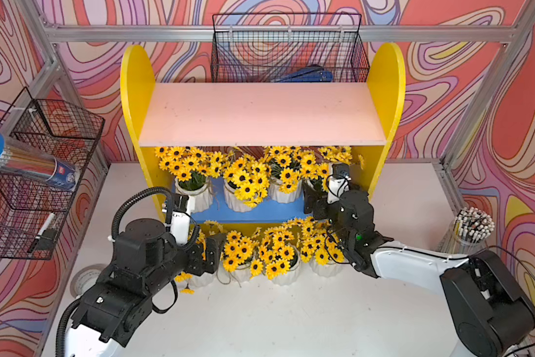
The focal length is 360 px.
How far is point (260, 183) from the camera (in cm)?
81.2
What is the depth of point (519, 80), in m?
0.948
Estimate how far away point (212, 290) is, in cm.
94.0
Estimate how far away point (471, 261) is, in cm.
53.4
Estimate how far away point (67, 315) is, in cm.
48.0
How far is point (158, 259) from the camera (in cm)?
53.6
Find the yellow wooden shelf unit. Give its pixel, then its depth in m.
(224, 153), 0.904 m
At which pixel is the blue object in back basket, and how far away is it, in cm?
(314, 74), 90.3 cm
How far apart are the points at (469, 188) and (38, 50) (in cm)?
130.6
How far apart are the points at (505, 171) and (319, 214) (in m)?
0.558
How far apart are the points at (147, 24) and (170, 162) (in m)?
0.376
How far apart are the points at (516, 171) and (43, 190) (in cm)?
112.5
